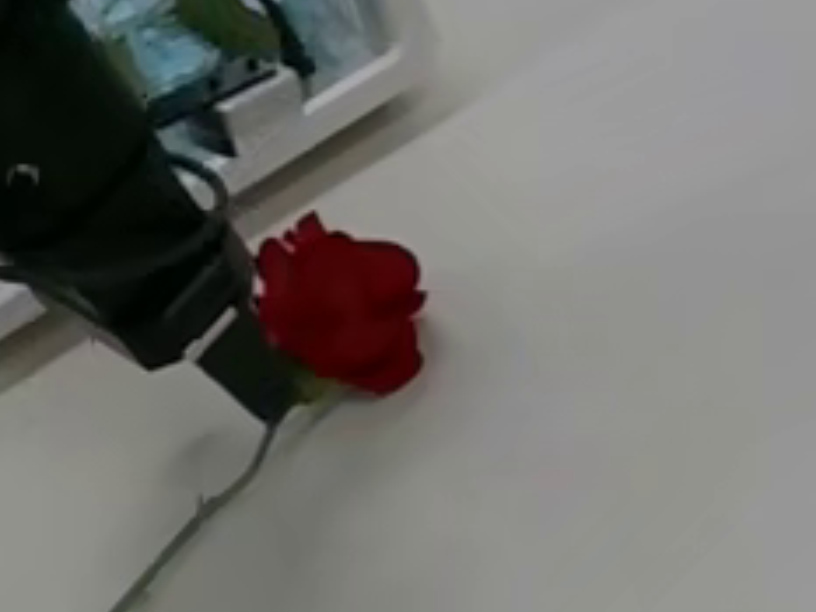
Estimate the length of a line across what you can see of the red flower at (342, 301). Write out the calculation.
True size ≈ 6.4 cm
Opposite edges: (317, 373), (364, 241)
Size in pixels = √((364 - 317)² + (373 - 241)²) = 140 px
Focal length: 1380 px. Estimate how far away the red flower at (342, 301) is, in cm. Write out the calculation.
Distance from the camera = focal length · true size / size in pixels = 1380 · 6.4 / 140 = 63.1 cm
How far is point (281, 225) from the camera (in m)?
0.776
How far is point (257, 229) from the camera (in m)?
0.785
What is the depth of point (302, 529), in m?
0.611
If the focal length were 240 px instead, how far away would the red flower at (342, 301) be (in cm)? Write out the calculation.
Distance from the camera = focal length · true size / size in pixels = 240 · 6.4 / 140 = 11.0 cm
